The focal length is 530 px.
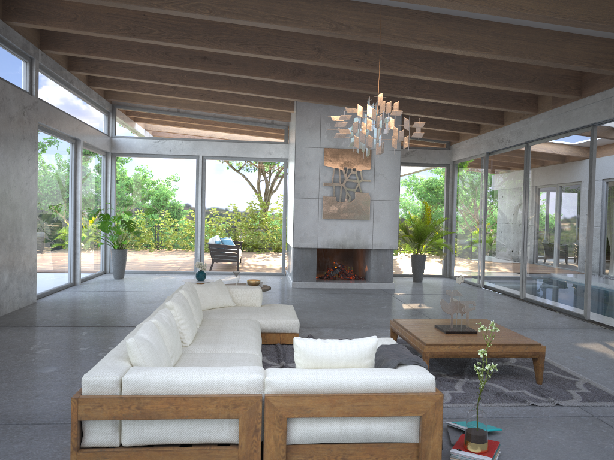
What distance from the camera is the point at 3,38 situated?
22.3ft

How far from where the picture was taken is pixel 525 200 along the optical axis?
9.29 m

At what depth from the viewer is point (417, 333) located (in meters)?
4.75

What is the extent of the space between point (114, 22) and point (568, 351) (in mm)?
6690

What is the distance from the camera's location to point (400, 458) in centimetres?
293

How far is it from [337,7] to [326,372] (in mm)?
4442

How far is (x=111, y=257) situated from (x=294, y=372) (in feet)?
28.9

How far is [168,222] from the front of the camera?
1198 centimetres

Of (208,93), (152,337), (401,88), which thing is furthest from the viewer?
(208,93)

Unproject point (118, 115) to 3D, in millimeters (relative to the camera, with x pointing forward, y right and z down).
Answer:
(11806, -4187, -2536)

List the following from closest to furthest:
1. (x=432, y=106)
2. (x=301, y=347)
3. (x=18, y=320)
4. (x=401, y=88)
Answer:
(x=301, y=347)
(x=18, y=320)
(x=401, y=88)
(x=432, y=106)

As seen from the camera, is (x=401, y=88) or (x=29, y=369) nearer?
(x=29, y=369)

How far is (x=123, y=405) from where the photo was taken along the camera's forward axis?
2747mm

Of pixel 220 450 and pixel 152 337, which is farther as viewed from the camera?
pixel 152 337

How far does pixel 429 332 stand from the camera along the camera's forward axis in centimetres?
481

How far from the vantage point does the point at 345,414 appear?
2.86m

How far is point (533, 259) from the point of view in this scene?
29.4 ft

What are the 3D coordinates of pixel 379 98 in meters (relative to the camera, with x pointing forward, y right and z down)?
(4.61, 0.63, -1.14)

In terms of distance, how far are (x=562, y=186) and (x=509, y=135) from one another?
1.78m

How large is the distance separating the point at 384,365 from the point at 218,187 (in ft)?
30.8

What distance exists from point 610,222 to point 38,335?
13064mm

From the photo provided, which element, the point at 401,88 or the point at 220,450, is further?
the point at 401,88

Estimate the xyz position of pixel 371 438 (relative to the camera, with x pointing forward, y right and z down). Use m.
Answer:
(2.90, 0.35, 1.14)
